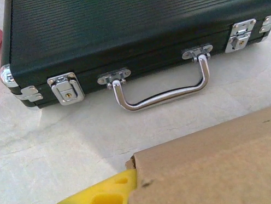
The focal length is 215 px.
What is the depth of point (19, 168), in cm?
20.8
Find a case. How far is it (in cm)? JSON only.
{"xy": [131, 18], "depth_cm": 21.6}
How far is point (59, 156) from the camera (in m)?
0.211
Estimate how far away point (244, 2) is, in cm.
21.6
